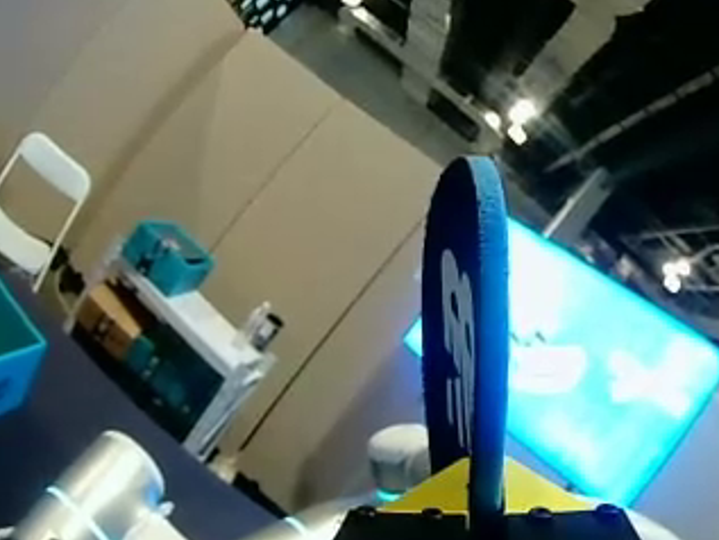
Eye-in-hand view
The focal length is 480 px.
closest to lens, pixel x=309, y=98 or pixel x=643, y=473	pixel x=643, y=473
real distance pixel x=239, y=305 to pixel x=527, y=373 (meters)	1.36
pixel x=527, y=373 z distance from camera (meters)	1.52
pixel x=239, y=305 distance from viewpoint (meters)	2.24
